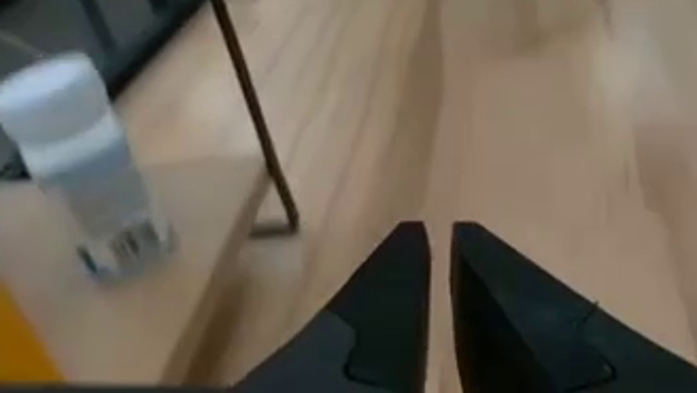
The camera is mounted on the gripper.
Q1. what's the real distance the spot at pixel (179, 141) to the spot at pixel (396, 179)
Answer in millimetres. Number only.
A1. 178

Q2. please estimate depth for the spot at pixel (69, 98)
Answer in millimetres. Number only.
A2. 257

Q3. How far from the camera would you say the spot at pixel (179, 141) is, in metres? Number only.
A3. 0.485

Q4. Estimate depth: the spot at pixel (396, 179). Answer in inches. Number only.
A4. 15.1

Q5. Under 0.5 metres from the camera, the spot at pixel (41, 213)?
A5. Yes.

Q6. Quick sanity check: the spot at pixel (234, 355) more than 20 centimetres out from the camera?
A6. Yes.

